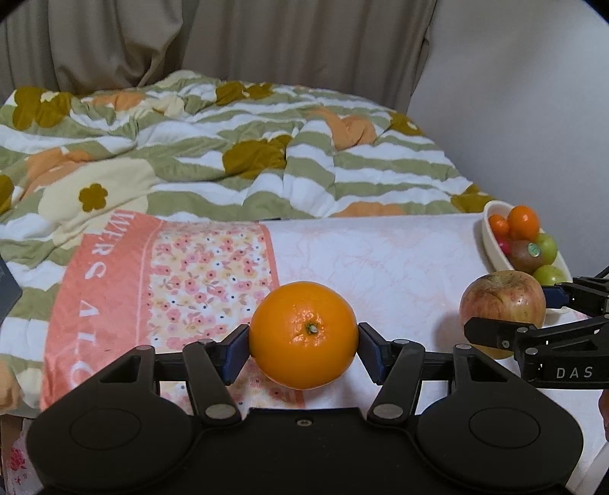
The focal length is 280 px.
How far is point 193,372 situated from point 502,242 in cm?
37.6

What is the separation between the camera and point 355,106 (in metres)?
1.00

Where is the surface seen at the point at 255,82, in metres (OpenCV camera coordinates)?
(-0.226, -0.846, 1.099)

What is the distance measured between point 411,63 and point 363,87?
0.982 ft

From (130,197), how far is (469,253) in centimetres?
60.6

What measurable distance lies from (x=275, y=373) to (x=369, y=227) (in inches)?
8.63

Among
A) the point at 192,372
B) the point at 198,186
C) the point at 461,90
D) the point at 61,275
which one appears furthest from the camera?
the point at 461,90

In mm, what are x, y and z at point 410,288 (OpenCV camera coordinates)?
(101, 21, 261)

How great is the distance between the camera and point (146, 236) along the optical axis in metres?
0.24

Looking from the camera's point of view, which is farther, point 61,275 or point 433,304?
point 61,275

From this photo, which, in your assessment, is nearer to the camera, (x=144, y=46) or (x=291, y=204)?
(x=291, y=204)

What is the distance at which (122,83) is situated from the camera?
0.81 meters

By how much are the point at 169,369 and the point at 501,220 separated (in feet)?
1.36

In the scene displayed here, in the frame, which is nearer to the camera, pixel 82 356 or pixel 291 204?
pixel 82 356

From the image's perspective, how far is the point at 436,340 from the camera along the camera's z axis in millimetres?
230

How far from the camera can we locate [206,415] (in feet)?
0.20

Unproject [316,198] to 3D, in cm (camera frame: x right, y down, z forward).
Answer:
(2.4, -13.5, 56.3)

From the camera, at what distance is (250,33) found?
0.90 m

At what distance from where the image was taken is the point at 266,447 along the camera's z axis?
2.00 inches

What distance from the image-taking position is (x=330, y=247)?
0.890 ft

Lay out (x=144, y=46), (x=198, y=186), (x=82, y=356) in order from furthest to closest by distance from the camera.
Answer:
(x=144, y=46) → (x=198, y=186) → (x=82, y=356)

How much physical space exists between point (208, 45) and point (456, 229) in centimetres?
119.5

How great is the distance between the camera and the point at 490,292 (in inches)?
6.76
